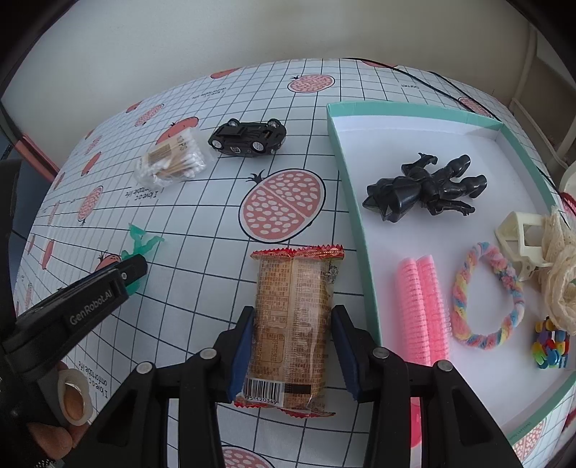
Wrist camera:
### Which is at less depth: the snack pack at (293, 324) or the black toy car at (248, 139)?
The snack pack.

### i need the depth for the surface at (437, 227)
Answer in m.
0.13m.

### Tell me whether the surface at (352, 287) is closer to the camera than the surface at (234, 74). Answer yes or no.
Yes.

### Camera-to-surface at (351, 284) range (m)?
0.13m.

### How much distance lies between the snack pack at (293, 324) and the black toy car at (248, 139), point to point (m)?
0.15m.

